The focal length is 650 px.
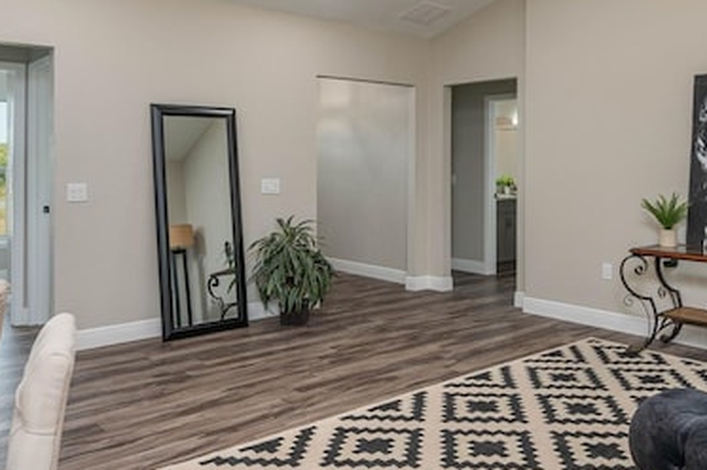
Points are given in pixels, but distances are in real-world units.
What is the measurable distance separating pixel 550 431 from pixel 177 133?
357cm

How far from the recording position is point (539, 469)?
2872 mm

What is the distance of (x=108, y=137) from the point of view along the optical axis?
16.5ft

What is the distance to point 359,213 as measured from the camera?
7.98m

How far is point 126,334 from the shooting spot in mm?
5248

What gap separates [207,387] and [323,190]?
15.3 feet

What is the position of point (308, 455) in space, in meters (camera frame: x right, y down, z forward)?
(-0.19, 0.99, 3.12)

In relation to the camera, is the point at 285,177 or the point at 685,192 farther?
the point at 285,177

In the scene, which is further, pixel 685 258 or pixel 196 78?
pixel 196 78

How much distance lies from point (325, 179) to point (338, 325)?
321 cm

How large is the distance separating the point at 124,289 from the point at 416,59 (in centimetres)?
355

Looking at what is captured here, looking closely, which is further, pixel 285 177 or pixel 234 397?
pixel 285 177

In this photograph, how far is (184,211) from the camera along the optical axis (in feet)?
17.6

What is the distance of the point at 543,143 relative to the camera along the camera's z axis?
551cm

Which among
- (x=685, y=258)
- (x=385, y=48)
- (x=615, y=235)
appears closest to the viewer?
(x=685, y=258)

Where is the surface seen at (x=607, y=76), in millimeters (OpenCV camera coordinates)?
(2051, -1276, 4968)

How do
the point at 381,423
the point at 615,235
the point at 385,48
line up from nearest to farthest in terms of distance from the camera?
the point at 381,423 → the point at 615,235 → the point at 385,48

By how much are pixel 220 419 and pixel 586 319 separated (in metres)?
3.13

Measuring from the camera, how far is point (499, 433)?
3272mm

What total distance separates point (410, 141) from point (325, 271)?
198 centimetres

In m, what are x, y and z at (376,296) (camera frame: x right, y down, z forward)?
(0.25, 0.62, 6.76)

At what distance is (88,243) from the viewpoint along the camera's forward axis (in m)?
5.03

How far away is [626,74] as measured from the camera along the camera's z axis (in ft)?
15.9
